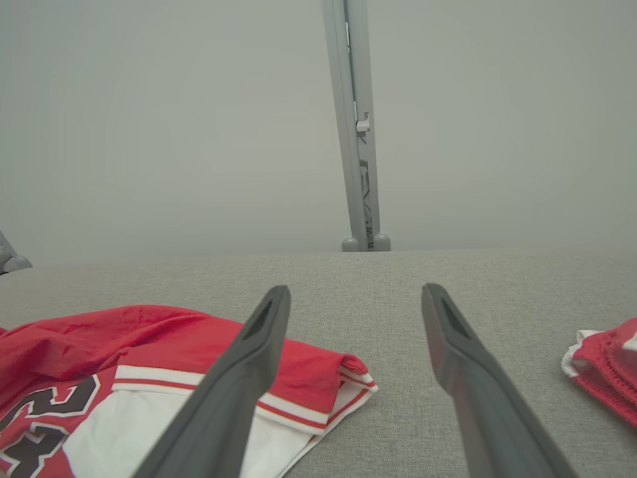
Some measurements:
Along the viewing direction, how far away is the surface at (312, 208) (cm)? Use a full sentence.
The camera sees the surface at (312, 208) at a depth of 75.1 cm.
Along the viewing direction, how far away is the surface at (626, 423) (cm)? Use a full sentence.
The camera sees the surface at (626, 423) at a depth of 18.3 cm.
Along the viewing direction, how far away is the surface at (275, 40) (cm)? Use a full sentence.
The camera sees the surface at (275, 40) at a depth of 60.9 cm.
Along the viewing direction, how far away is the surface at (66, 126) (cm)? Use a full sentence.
The camera sees the surface at (66, 126) at a depth of 77.0 cm.
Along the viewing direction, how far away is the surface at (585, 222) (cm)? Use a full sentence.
The camera sees the surface at (585, 222) at a depth of 63.6 cm.
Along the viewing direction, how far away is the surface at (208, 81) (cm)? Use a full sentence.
The camera sees the surface at (208, 81) at a depth of 66.7 cm.
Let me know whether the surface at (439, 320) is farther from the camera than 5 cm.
yes
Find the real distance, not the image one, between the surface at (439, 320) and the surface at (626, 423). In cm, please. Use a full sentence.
As the crow flies, the surface at (439, 320) to the surface at (626, 423) is 22.0 cm.
